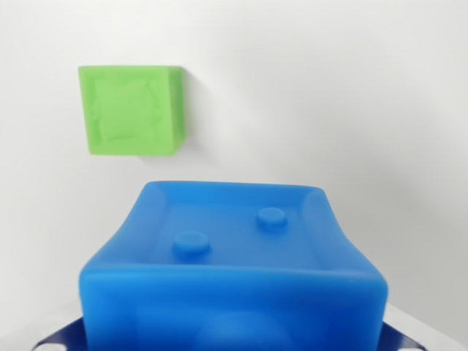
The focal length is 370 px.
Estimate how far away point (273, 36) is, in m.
0.26
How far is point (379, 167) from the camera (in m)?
0.29
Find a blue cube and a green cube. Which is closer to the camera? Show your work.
Blue cube: at (296, 290), depth ≈ 6.8 cm
Green cube: at (132, 102), depth ≈ 22.8 cm
Depths: 6.8 < 22.8
Closer: blue cube
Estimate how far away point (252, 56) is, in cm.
26.7
